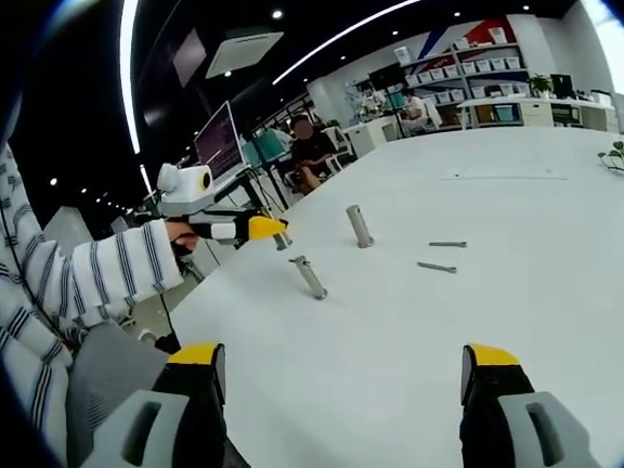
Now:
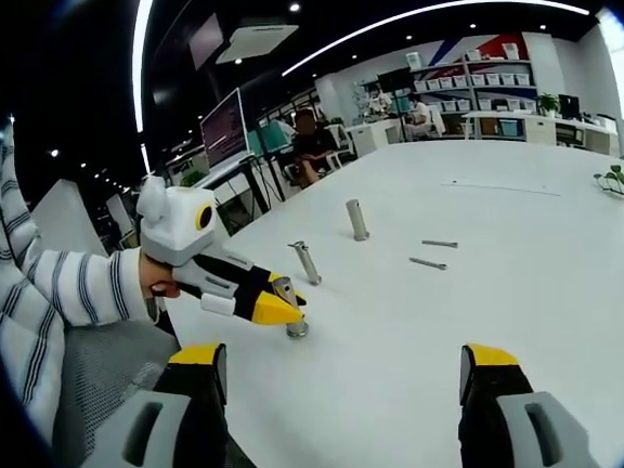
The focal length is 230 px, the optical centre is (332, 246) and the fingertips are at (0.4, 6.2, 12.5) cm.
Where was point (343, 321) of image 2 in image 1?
[350, 334]
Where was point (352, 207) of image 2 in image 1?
[353, 213]
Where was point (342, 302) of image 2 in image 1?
[348, 315]
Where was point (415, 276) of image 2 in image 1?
[423, 281]
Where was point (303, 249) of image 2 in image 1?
[305, 265]
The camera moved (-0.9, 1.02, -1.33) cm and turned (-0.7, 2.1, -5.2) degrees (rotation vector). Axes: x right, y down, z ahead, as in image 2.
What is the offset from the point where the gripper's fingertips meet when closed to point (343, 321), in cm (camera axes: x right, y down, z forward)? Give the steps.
In image 1: (350, 334)
Lens distortion: too large to triangulate
Estimated depth ~ 23.7 cm
Right of the camera ~ 1.2 cm
Down from the camera ~ 8.0 cm
Offset = (right, down, depth) - fingertips = (1.2, 8.0, 23.7) - (0.4, 6.2, 12.5) = (0.8, 1.8, 11.2) cm
Is that point where the fingertips would close? no
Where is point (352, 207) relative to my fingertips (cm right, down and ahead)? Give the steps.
In image 1: (353, 213)
Lens distortion: small
With the camera's turn undone = (353, 213) rotated by (0.7, -2.1, 5.2) degrees = (348, 212)
Shift in y = 212 - 207 = 5 px, too small to triangulate
Estimated depth ~ 34.3 cm
Right of the camera = (x - centre x) * depth / focal length = (352 - 332) * 34.3 / 230 = 3.0 cm
Down from the camera = (y - centre y) * depth / focal length = (207 - 246) * 34.3 / 230 = -5.8 cm
Offset = (right, down, depth) - fingertips = (3.0, -5.8, 34.3) - (0.4, 6.2, 12.5) = (2.6, -12.0, 21.8) cm
Is that point where the fingertips would close? no
